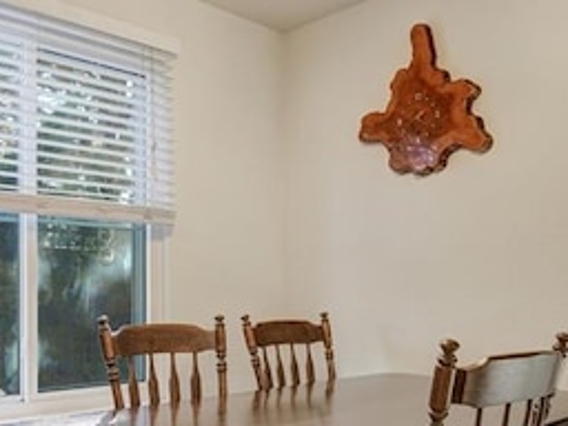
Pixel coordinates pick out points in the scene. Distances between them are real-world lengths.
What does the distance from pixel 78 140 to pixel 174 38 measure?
685mm

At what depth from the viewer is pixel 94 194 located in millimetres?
2667

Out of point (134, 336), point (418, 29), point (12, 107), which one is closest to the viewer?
point (134, 336)

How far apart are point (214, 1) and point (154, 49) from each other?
45 cm

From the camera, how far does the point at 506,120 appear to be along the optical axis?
8.74 feet

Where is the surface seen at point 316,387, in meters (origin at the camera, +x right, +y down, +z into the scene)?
(0.12, 0.68, 2.39)

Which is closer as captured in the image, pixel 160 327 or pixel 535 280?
pixel 160 327

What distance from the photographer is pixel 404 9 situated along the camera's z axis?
3.04 meters

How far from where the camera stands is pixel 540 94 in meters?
2.58

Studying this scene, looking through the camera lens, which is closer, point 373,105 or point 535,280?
point 535,280

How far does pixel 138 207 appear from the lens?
278cm

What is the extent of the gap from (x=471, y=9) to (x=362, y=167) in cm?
80

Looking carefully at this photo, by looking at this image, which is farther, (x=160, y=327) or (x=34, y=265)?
(x=34, y=265)

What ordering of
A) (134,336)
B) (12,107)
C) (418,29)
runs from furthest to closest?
(418,29) > (12,107) > (134,336)

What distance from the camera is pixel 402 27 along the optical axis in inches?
120

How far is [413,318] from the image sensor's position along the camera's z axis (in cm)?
287

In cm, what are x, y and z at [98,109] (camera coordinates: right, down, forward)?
(-79, -42, 272)

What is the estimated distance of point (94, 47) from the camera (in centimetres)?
272

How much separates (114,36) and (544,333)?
2133mm

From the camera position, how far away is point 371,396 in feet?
7.13

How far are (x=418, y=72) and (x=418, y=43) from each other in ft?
0.40

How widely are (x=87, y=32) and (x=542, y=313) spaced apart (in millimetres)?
2149

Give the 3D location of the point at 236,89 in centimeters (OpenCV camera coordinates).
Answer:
(-25, -60, 330)
